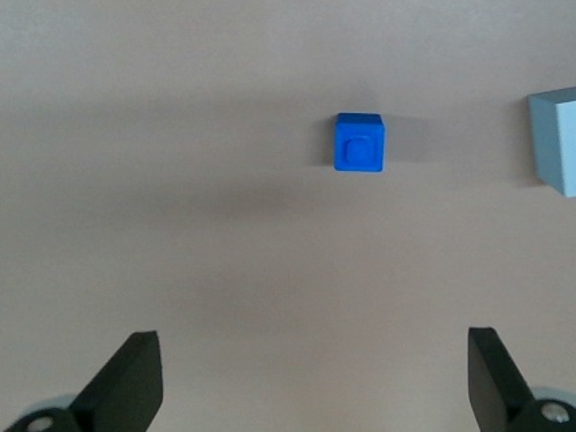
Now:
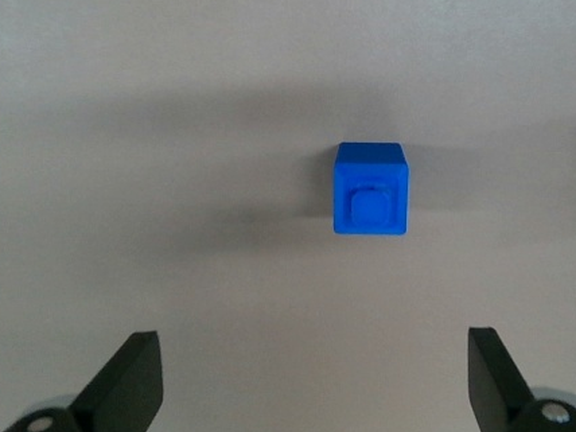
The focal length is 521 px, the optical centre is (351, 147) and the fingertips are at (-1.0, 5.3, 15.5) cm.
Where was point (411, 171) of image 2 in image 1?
[386, 131]
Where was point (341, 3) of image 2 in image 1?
[340, 16]
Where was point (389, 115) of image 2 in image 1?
[373, 93]
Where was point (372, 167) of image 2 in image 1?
[360, 126]
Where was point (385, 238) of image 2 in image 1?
[368, 175]
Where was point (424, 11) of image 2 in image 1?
[398, 22]
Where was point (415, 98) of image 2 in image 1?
[390, 83]
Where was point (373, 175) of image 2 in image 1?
[361, 131]
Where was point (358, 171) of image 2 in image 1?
[351, 128]
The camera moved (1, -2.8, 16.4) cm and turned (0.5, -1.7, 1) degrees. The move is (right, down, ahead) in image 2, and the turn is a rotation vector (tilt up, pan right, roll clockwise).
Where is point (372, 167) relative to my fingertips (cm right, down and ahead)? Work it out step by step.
In image 1: (360, 126)
Lens distortion: small
Corrected for the turn = (360, 126) rotated by (-0.5, 1.7, -1) degrees = (375, 130)
Disparity in y = 130 − 167 = -37 px
Pixels from centre = 130 − 147 = -17 px
Depth = (focal length × move down − pixels from centre × move ahead) ÷ disparity = (521 × (-2.8) − (-17) × 16.4) ÷ (-37) = (-1458.8 − (-278.8)) ÷ (-37) = -1180 ÷ (-37) = 31.9 cm
Right of the camera = (x − centre x) × depth ÷ focal length = (372 − 351) × 31.9 ÷ 521 = 1.3 cm
Down from the camera = (y − centre y) × depth ÷ focal length = (167 − 147) × 31.9 ÷ 521 = 1.2 cm
Offset = (right, down, depth) − fingertips = (1.3, 1.2, 31.9) − (-1.0, 5.3, 15.5) = (2.3, -4.1, 16.4) cm
Between the fingers? no
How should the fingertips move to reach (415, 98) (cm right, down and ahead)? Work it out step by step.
In image 1: (390, 83)
Lens distortion: small, but the parallax is too slight for a reliable depth
Depth by eye ≈ 37.3 cm
Right of the camera = (x − centre x) × depth ÷ focal length = (415 − 351) × 37.3 ÷ 521 = 4.6 cm
Down from the camera = (y − centre y) × depth ÷ focal length = (98 − 147) × 37.3 ÷ 521 = -3.5 cm
Offset = (right, down, depth) − fingertips = (4.6, -3.5, 37.3) − (-1.0, 5.3, 15.5) = (5.6, -8.8, 21.8) cm
Between the fingers? no
